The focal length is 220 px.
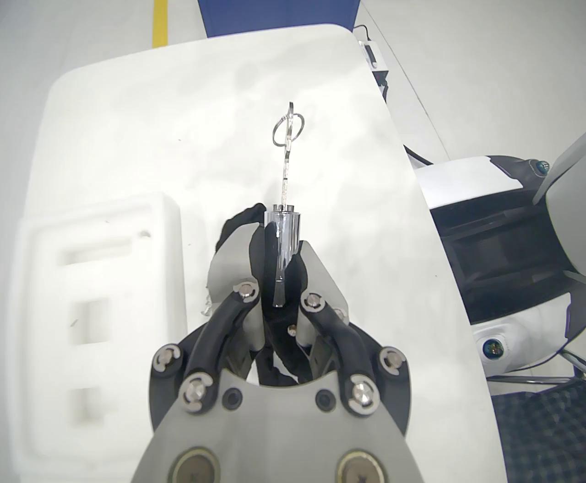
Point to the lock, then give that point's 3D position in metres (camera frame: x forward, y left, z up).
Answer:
(284, 232), at (0.107, -0.002, 0.006)

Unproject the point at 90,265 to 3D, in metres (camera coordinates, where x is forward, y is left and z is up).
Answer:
(0.257, 0.232, -0.024)

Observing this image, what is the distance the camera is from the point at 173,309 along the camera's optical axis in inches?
9.74

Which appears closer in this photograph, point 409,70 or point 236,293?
point 236,293

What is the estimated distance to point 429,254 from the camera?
11.29 inches

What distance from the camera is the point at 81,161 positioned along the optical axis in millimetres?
333

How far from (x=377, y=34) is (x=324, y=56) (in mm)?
1404

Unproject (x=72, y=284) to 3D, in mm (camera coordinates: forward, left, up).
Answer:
(251, 252, -47)

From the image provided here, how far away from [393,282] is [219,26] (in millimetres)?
1077

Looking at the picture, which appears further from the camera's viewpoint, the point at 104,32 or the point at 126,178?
the point at 104,32

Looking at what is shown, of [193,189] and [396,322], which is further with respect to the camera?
[193,189]

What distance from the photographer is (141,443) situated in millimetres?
200

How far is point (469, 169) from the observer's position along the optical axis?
0.617 m

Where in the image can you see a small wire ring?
[287,128]

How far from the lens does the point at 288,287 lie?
0.104 meters

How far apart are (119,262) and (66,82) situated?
0.427m

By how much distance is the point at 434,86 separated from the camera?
1.154 meters

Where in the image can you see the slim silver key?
[286, 169]

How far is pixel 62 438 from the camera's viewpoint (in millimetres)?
201

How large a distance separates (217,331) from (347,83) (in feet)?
1.480
